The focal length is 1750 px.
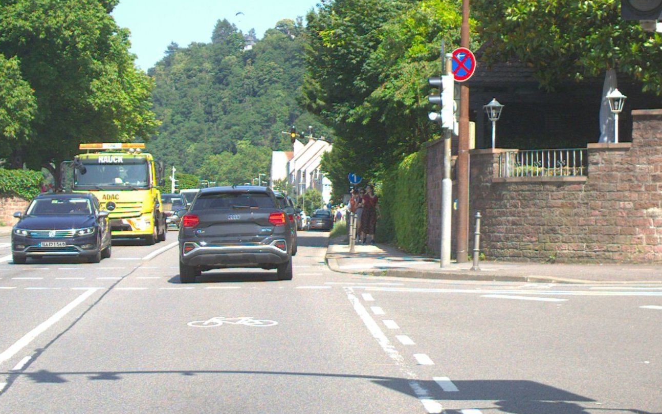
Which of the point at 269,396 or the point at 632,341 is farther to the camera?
the point at 632,341

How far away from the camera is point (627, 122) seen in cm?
3444

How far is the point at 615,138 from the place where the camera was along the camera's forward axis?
3444 cm

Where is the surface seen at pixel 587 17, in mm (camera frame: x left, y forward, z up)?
(-4481, 30900, 3299)

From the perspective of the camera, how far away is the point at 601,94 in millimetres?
36076

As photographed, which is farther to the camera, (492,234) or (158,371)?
(492,234)

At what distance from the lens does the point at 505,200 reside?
31360 millimetres

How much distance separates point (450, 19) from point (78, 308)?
1057 inches

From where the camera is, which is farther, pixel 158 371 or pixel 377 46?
pixel 377 46

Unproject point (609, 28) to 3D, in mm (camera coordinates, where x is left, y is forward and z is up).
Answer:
(-4837, 30751, 3086)

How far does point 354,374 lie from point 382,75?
33879mm

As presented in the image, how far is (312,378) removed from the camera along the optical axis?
45.0 ft

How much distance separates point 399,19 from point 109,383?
115ft

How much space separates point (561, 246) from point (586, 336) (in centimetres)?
1278

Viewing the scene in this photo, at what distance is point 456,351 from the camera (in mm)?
15690

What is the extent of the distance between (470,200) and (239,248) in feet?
20.1

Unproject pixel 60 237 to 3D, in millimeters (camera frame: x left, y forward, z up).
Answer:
(5633, 36324, -621)

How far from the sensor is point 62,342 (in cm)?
1659

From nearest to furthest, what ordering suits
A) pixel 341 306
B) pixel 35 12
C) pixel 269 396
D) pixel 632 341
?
pixel 269 396, pixel 632 341, pixel 341 306, pixel 35 12

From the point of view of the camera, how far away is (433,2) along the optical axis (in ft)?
151

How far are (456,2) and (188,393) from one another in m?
34.9

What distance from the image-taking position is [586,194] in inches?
1163

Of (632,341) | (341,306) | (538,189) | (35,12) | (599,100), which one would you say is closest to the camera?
(632,341)
